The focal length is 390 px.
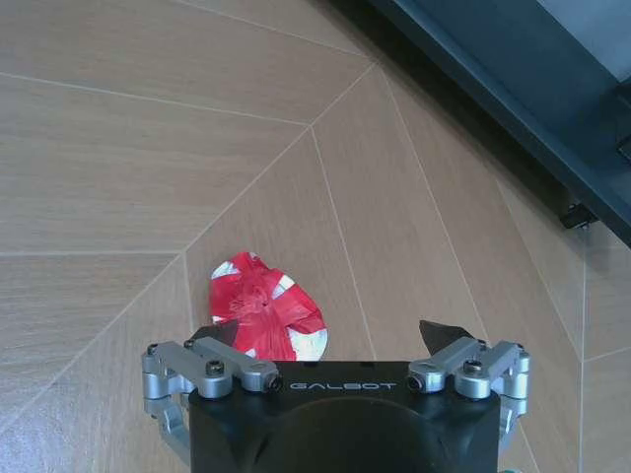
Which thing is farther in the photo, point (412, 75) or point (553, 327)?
point (412, 75)

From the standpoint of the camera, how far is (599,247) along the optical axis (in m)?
0.582

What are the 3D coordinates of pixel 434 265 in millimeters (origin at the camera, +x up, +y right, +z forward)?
(-26, 128, 400)

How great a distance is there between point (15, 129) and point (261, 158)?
18.3cm

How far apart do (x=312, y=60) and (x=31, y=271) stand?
36.4 cm

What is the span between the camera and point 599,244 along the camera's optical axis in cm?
58.5

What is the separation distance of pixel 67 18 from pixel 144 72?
7.4 centimetres

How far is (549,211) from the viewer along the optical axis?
56.2 cm

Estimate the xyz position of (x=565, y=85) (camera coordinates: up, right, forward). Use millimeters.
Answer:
(236, 385, 576)

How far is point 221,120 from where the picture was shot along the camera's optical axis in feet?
1.154

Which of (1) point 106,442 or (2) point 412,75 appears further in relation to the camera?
(2) point 412,75

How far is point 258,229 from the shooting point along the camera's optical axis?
0.322m

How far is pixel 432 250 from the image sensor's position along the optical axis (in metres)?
0.409

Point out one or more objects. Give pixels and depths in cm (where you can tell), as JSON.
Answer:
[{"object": "wood floor", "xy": [118, 158], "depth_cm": 29.0}, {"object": "red-and-white wrapper", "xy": [263, 317]}]

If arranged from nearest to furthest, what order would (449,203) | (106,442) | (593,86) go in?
(106,442), (449,203), (593,86)

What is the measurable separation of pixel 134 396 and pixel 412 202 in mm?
325

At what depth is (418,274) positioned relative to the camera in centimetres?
38.4

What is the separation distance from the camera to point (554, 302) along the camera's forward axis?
0.470 meters
